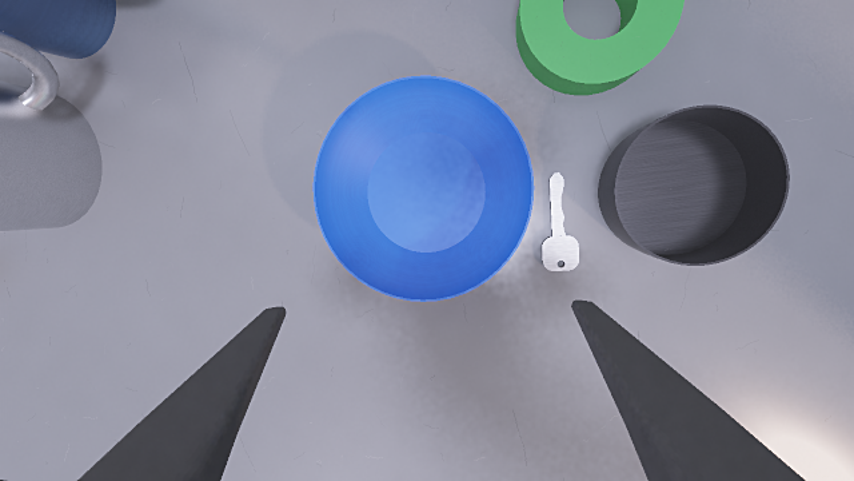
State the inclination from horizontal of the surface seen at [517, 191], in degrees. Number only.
47
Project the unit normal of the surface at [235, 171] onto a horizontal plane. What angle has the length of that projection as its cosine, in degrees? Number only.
90
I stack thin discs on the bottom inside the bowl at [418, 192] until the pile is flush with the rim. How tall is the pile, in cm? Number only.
2.1
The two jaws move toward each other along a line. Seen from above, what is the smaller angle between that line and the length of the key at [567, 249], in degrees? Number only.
86
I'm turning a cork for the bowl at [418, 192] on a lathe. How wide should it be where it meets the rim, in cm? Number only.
10.6
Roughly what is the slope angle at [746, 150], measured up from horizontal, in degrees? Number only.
87
